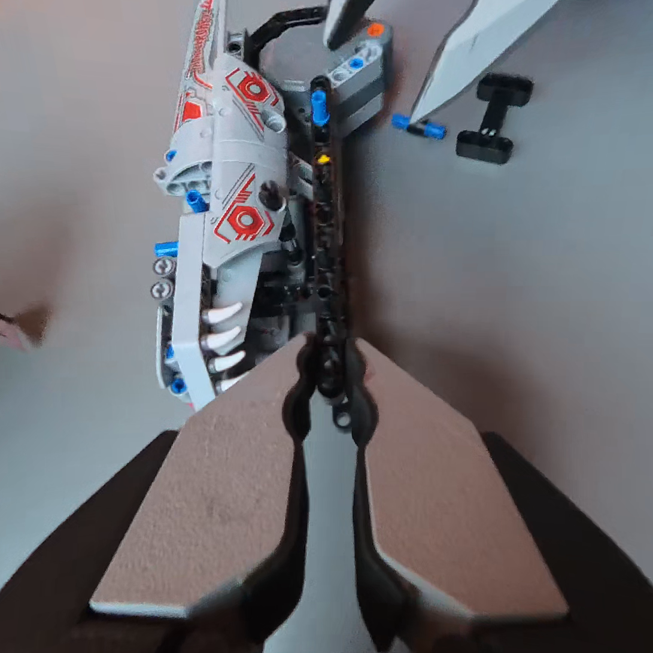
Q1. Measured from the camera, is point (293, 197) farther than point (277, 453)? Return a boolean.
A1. True

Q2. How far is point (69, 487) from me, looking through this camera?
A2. About 18.2 centimeters.

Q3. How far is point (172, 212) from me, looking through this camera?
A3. About 23.0 centimeters.

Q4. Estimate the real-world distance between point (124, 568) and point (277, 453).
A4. About 3.1 centimeters.

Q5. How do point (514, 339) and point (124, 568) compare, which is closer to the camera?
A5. Point (124, 568).

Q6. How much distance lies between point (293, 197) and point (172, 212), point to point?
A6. About 8.4 centimeters.

